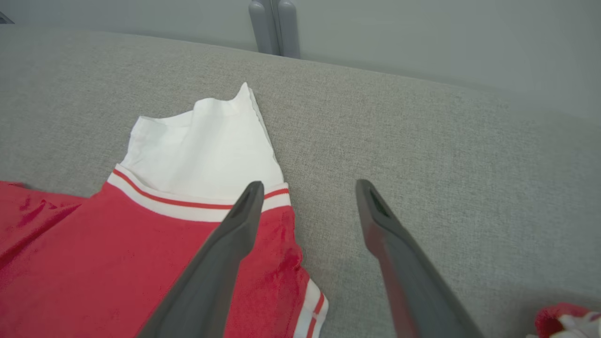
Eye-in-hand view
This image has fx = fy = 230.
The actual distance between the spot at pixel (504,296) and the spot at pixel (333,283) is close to 12 centimeters.
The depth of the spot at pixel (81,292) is 16 centimeters.
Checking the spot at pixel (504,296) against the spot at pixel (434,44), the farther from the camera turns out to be the spot at pixel (434,44).
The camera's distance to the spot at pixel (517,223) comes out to 18 centimeters.
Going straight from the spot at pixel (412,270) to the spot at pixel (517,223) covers 18 centimeters.
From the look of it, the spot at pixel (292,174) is 20 centimeters from the camera.
